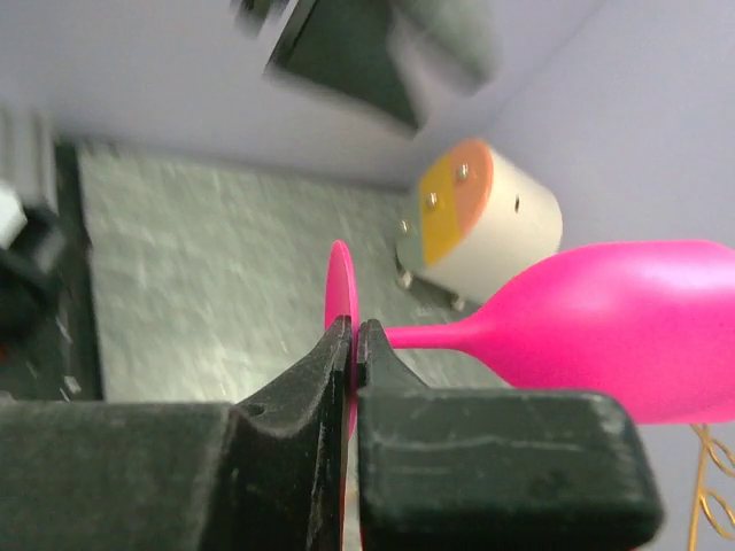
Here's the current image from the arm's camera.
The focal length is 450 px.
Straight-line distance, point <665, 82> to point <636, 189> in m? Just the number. 0.165
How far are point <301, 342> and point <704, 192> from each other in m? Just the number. 0.618
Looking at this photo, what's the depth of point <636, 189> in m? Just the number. 0.719
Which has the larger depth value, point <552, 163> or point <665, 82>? point <552, 163>
